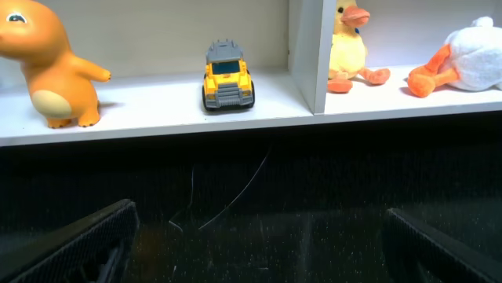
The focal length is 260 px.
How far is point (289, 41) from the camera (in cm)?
41.3
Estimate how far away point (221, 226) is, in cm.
28.8
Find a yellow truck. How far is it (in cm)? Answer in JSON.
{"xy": [229, 86], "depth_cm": 30.0}
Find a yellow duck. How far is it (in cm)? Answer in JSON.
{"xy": [349, 51], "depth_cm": 33.6}
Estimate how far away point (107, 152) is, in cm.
43.4
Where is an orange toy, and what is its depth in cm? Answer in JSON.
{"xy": [60, 74], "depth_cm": 28.2}
